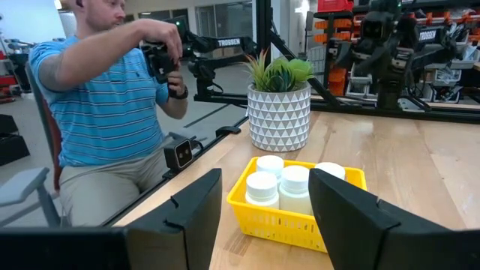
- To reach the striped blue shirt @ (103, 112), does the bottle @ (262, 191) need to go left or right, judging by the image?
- Left.
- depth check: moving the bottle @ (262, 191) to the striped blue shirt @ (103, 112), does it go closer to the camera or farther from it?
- Farther.
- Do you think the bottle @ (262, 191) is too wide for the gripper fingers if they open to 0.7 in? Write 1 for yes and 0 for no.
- 1
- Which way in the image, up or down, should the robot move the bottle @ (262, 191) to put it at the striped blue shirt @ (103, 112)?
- Up.
